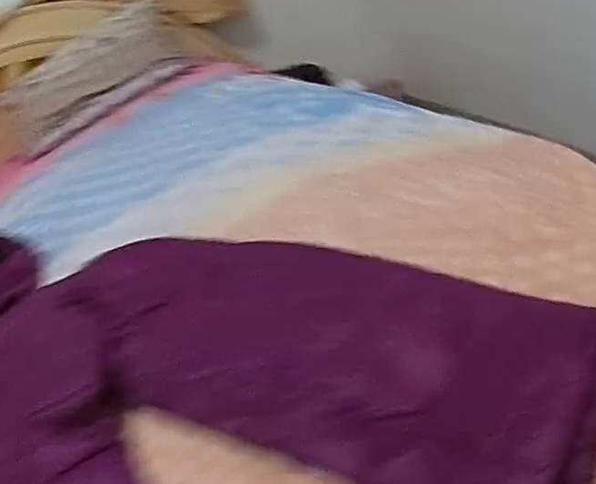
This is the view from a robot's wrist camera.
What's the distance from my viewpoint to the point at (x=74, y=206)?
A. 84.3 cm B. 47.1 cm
A. 84.3 cm
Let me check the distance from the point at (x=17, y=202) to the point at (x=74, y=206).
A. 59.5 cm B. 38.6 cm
B. 38.6 cm
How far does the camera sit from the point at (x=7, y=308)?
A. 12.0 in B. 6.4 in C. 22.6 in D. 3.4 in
C. 22.6 in
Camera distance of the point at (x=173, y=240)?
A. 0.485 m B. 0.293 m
A. 0.485 m
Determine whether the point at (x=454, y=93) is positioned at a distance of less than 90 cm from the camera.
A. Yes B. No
B. No
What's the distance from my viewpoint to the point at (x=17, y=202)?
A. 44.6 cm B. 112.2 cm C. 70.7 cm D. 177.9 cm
B. 112.2 cm
